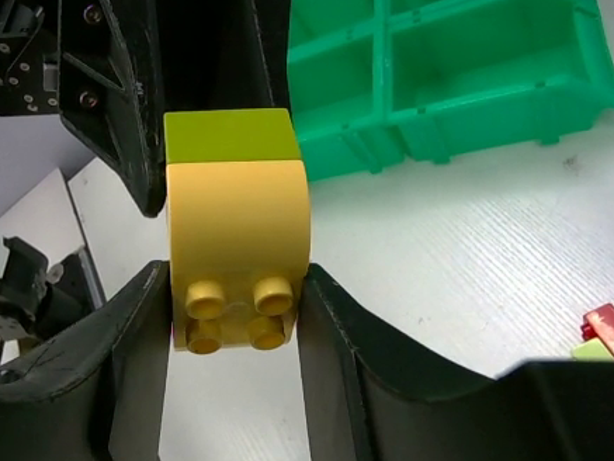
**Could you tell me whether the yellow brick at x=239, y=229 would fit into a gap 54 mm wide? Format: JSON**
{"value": true}

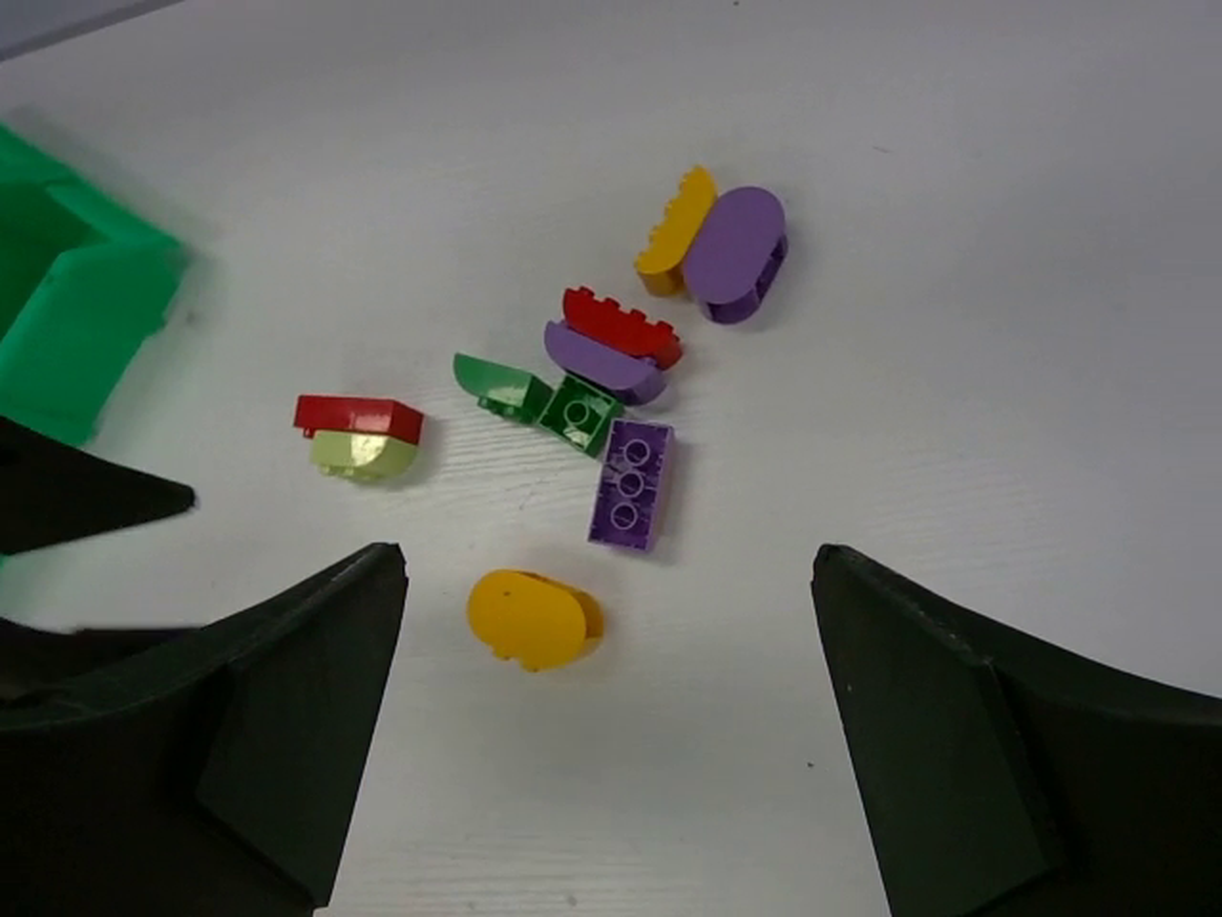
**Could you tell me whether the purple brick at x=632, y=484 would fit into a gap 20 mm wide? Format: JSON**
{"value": false}

